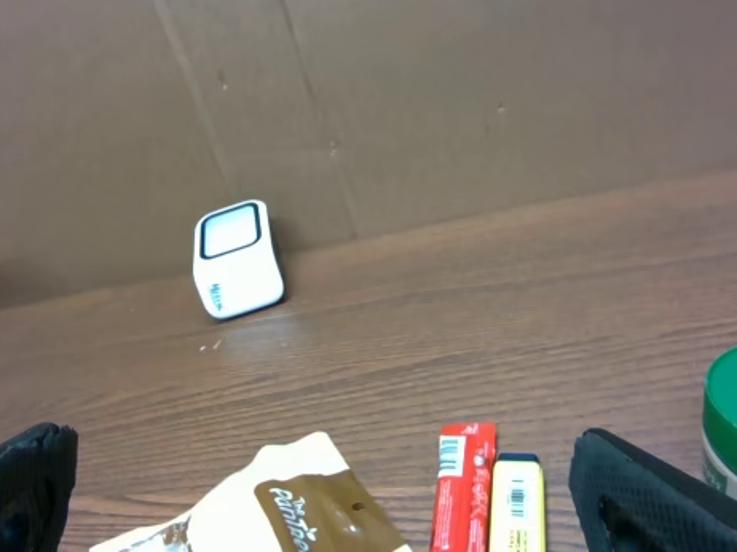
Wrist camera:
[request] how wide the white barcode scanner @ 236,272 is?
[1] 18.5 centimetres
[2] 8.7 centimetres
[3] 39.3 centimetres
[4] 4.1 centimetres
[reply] [2] 8.7 centimetres
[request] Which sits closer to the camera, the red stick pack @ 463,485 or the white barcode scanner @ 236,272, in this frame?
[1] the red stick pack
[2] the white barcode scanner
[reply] [1] the red stick pack
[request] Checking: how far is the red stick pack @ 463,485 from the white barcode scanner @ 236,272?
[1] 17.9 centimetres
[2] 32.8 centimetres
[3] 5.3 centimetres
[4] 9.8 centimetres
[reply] [2] 32.8 centimetres
